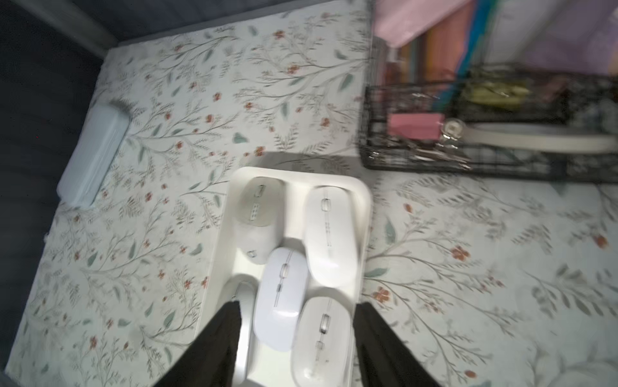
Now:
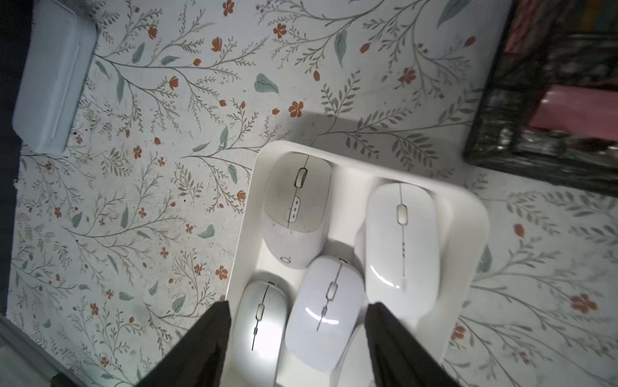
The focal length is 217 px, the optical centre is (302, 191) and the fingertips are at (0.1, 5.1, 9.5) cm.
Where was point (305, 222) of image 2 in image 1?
[262, 219]
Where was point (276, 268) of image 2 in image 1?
[247, 268]
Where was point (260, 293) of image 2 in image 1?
[233, 289]
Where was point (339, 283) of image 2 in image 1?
[290, 264]
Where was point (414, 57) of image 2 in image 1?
[327, 111]
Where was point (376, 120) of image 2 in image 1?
[309, 150]
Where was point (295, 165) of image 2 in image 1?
[256, 184]
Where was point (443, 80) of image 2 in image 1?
[346, 121]
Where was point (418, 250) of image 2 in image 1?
[338, 227]
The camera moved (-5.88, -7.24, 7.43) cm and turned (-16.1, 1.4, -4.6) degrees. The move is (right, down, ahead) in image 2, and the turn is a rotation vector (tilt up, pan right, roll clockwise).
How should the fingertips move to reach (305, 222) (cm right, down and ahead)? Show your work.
In image 1: (262, 219)
Lens distortion: small
Without the rotation = (262, 219) rotated by (16.1, -1.4, 4.6) degrees = (257, 154)
Shift in y = 154 - 222 = -68 px
Pixels from centre = 154 - 191 = -37 px
Depth = (focal length * move down - pixels from centre * move ahead) / shift = (217 * (-7.24) - (-37) * 7.43) / (-68) = (-1571.08 - (-274.91)) / (-68) = -1296.17 / (-68) = 19.1 cm
Right of the camera = (x - centre x) * depth / focal length = (305 - 302) * 19.1 / 217 = 0.3 cm
Down from the camera = (y - centre y) * depth / focal length = (222 - 191) * 19.1 / 217 = 2.7 cm
From the fingertips = (right, down, depth) - fingertips = (0.3, 2.7, 19.1) - (0.1, 5.1, 9.5) = (0.2, -2.4, 9.6) cm
If I closed now, would that point be between the fingertips? no
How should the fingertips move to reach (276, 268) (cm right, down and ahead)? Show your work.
In image 1: (247, 268)
Lens distortion: small
Without the rotation = (247, 268) rotated by (16.1, -1.4, 4.6) degrees = (241, 200)
Shift in y = 200 - 268 = -68 px
Pixels from centre = 200 - 191 = 9 px
Depth = (focal length * move down - pixels from centre * move ahead) / shift = (217 * (-7.24) - 9 * 7.43) / (-68) = (-1571.08 - 66.87) / (-68) = -1637.95 / (-68) = 24.1 cm
Right of the camera ~ -2.9 cm
Down from the camera ~ 7.9 cm
From the fingertips = (right, down, depth) - fingertips = (-2.9, 7.9, 24.1) - (0.1, 5.1, 9.5) = (-3.0, 2.8, 14.6) cm
If I closed now, would that point be between the fingertips? no
